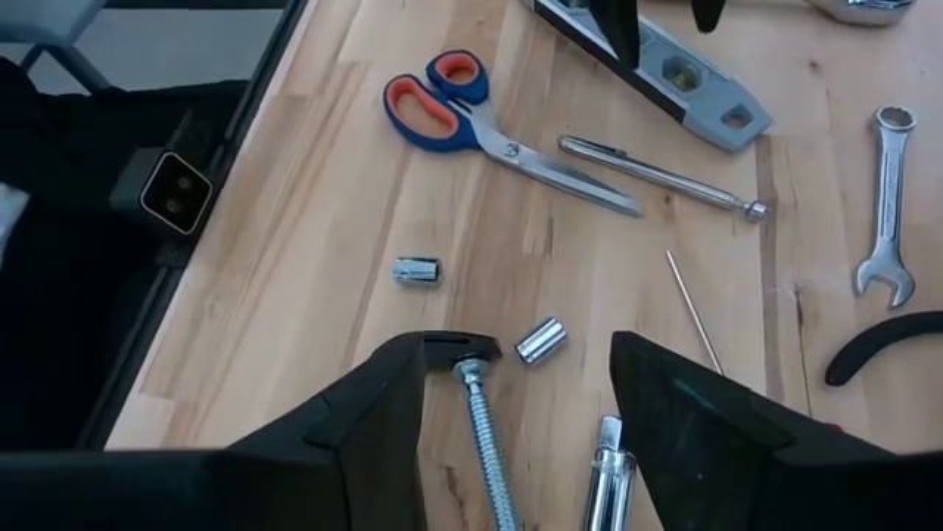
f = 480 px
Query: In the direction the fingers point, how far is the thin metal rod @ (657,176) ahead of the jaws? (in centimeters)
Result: 19.5 centimeters
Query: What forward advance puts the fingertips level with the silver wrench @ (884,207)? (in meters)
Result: 0.163 meters
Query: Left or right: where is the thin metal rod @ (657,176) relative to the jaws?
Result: right
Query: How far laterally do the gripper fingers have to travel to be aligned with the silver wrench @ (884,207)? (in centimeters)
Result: right by 21.9 centimeters
